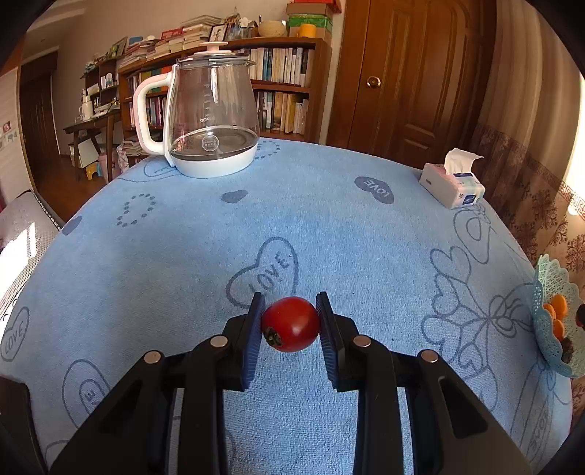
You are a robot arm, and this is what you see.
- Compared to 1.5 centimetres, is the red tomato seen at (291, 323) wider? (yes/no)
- Yes.
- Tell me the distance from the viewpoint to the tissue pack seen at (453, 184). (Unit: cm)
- Depth: 30.5 centimetres.
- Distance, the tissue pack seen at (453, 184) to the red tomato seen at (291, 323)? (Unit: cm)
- I get 37.2 centimetres.
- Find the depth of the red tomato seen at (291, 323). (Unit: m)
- The camera is 0.107 metres from the red tomato seen at (291, 323).
